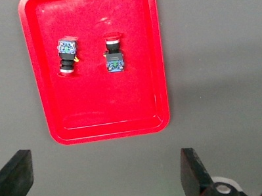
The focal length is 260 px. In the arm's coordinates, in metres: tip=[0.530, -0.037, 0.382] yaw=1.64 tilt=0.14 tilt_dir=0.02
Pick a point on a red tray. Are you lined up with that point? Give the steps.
Red tray: pixel (89, 100)
Going straight down, the gripper lands at: (119, 59)
Error right in the picture ≈ -0.071 m
Error up in the picture ≈ -0.095 m
Picture right, in the arm's axes = (cos(yaw), sin(yaw)) = (cos(1.64), sin(1.64)) = (-0.069, 0.998)
Picture up, in the arm's axes = (-sin(yaw), cos(yaw)) = (-0.998, -0.069)
Move = error right × picture right + error up × picture up = -0.071 × (-0.069, 0.998) + (-0.095) × (-0.998, -0.069) = (0.100, -0.064) m
Target = tip + move = (0.530, -0.037) + (0.100, -0.064) = (0.630, -0.101) m
Length of the move = √(0.100² + (-0.064)²) = 0.119 m
Lined up (within 0.02 m)? 0.119 ≥ 0.02, so no
